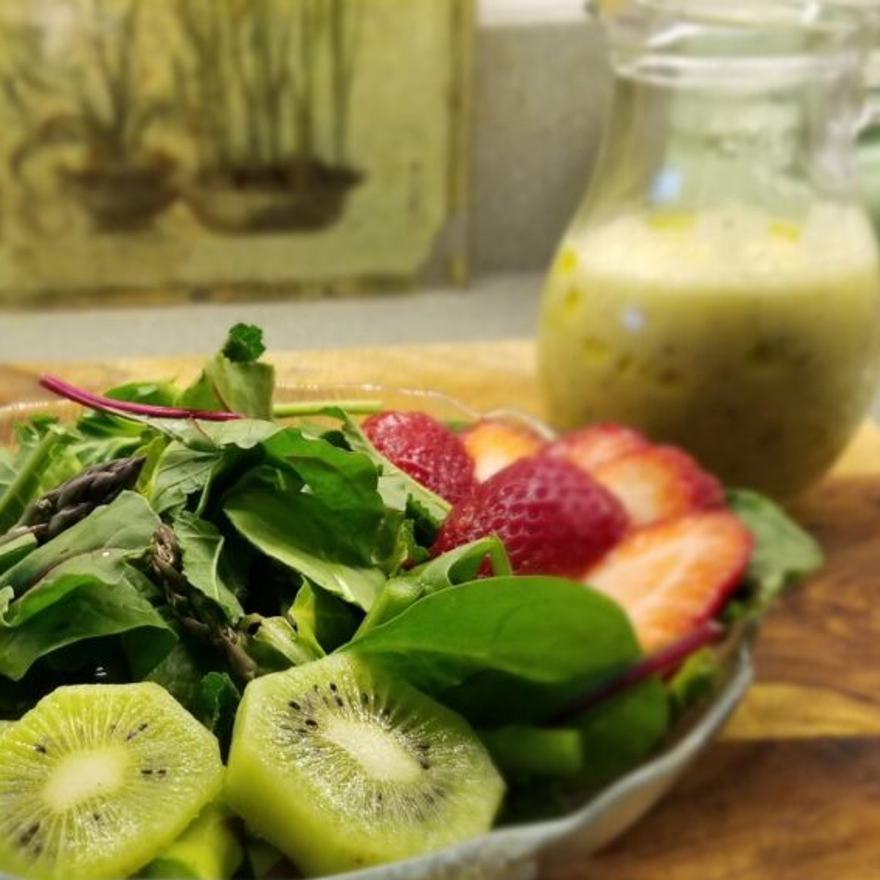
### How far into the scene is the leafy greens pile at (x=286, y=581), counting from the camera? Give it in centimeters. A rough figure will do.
around 35 cm

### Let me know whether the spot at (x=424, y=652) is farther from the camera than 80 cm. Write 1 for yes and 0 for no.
0

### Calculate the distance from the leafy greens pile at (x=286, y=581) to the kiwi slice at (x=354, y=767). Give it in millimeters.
around 43 mm

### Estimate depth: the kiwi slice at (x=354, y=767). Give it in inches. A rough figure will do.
around 13 in

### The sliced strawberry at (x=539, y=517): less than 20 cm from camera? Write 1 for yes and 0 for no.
0

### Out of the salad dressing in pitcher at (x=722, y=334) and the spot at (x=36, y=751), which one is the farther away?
the salad dressing in pitcher at (x=722, y=334)

